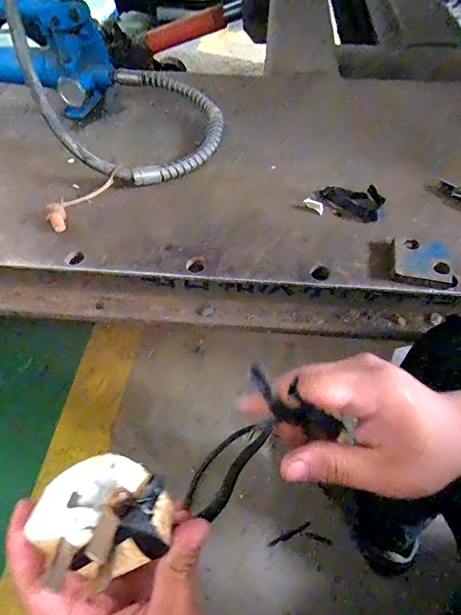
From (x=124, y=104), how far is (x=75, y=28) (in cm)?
11.6

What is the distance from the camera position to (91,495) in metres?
0.228

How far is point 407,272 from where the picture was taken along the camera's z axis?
0.439 metres

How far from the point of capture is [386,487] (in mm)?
210

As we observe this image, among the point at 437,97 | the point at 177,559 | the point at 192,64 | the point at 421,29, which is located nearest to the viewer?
the point at 177,559

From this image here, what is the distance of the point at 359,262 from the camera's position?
1.479 feet

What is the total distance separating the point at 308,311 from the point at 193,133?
0.316m

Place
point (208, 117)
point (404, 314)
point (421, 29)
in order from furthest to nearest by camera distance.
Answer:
point (208, 117)
point (404, 314)
point (421, 29)

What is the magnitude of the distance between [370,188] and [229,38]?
1.848 meters

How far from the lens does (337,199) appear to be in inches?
20.49

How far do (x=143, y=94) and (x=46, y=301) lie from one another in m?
0.386

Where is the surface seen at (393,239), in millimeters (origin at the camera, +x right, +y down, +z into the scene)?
(200, -83, 463)

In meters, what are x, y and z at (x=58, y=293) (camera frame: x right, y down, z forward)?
(-0.250, -0.020, 0.556)

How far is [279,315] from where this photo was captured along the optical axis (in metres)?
0.532

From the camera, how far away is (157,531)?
21.9cm

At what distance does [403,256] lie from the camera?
0.450 meters

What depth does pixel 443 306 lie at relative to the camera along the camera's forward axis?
0.515 m

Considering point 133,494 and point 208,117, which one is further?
point 208,117

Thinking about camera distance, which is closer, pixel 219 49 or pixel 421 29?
pixel 421 29

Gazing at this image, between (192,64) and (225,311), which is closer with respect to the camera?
(225,311)

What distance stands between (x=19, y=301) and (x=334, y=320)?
1.479 feet

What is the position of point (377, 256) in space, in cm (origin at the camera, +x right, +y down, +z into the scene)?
(17.7, -6.1, 45.2)

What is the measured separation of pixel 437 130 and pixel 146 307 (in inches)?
16.63
